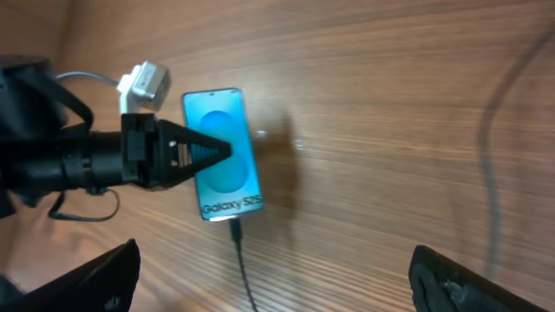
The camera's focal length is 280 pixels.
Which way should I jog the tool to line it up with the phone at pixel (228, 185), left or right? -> left
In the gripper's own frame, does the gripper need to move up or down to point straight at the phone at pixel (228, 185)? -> Down.
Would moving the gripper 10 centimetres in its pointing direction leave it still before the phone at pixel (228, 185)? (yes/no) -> Yes.
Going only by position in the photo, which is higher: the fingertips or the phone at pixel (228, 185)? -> The phone at pixel (228, 185).
